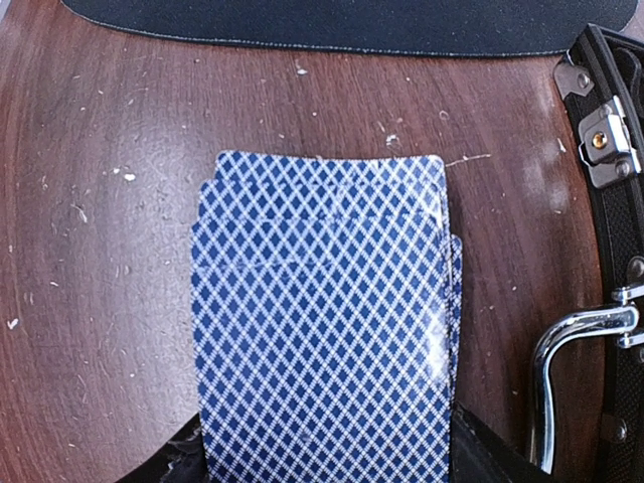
Q: What two moves in the plane normal to the approach direction would put the TCP in line with the black case at (x=614, y=231)? Report lengths in cm.
A: 10.0 to the right, 5.3 up
Q: Camera distance of the black case at (x=614, y=231)? Report lengths in cm. Number only.
A: 9.1
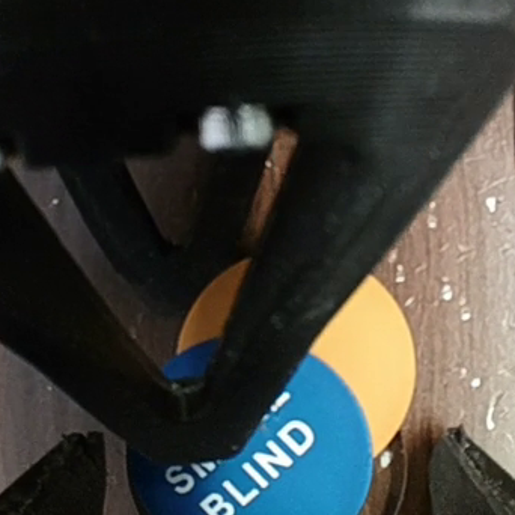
Q: What two moves in the plane normal to the approach direction would put the TCP in line with the orange disc at (x=362, y=342)? Report lengths in cm.
A: 1.8 to the right, 2.3 up
Q: Camera distance of the orange disc at (x=362, y=342)? Report lengths in cm. Number only.
A: 9.3
